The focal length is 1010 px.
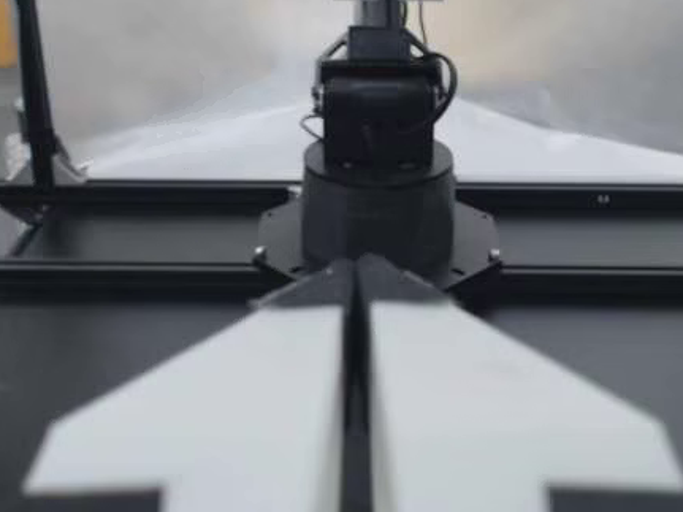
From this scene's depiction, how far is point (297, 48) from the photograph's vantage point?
3.401 ft

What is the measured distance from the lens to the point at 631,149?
102.1cm

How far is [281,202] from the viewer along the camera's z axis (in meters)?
0.923

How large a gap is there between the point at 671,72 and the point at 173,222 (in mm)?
513

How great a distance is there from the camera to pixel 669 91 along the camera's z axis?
3.328ft

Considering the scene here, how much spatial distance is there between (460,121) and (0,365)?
582 mm

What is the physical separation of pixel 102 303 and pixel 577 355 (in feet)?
1.155

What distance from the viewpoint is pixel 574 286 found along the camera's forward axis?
759 mm

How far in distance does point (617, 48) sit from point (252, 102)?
37.5 cm

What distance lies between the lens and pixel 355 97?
61.3 cm

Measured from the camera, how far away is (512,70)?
3.403ft

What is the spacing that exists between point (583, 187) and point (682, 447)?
0.346m

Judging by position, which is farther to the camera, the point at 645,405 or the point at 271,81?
the point at 271,81

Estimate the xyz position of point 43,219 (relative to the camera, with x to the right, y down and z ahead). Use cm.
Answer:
(-26.7, -3.3, 90.4)

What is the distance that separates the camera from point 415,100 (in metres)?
0.611

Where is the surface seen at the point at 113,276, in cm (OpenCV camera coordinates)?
(-17.6, 1.6, 77.9)

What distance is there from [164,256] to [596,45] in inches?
19.10

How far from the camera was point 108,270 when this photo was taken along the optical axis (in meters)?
0.779

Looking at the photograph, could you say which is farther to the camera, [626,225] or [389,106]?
[626,225]

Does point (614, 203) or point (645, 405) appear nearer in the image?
point (645, 405)

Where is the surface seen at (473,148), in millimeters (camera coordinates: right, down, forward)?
(134, -110, 1028)
